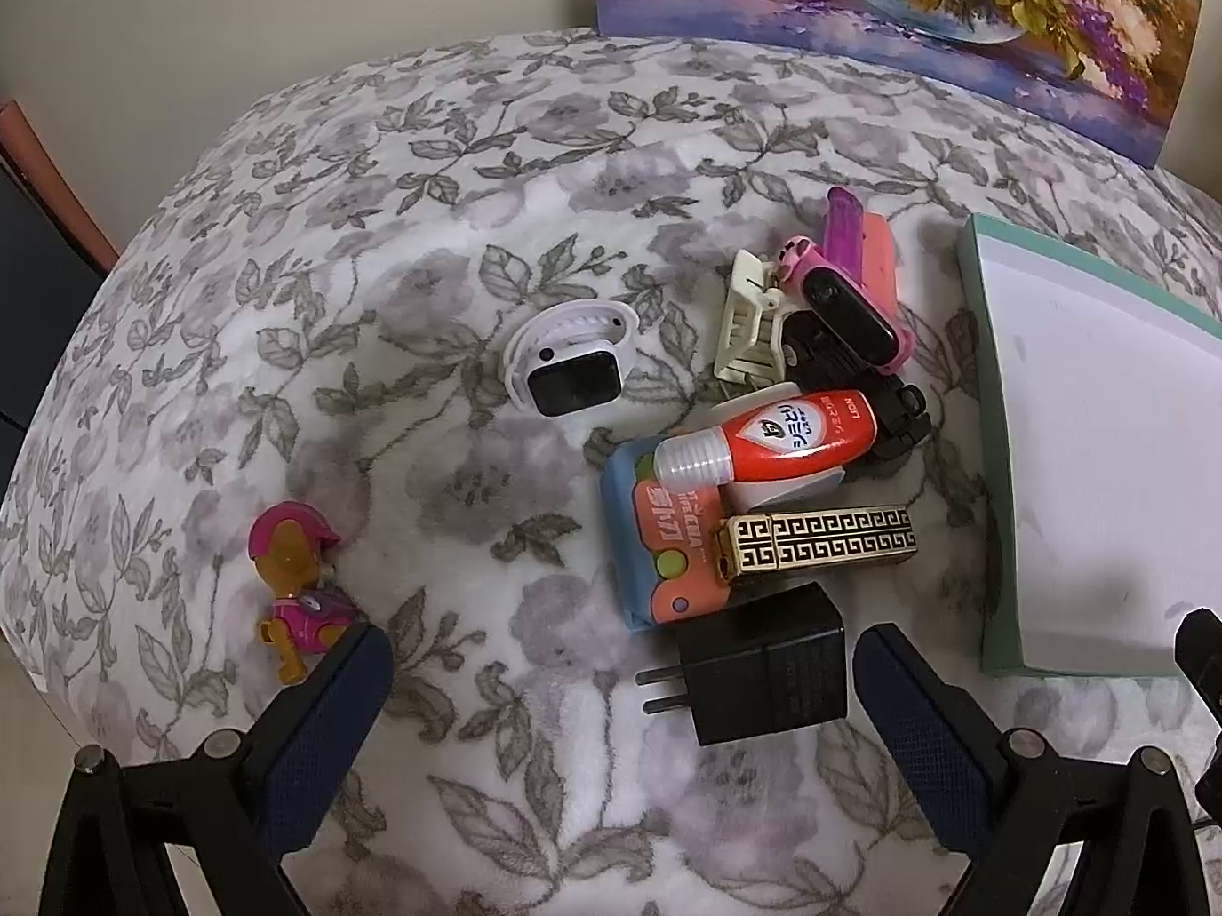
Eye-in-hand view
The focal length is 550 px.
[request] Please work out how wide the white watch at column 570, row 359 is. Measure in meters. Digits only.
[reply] 0.057
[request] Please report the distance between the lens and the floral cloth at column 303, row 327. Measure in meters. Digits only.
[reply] 0.272
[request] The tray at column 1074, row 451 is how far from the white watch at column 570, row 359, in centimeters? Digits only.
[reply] 23.9
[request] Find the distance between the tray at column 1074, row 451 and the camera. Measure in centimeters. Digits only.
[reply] 19.4
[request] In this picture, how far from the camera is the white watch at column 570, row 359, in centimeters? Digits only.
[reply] 20.6
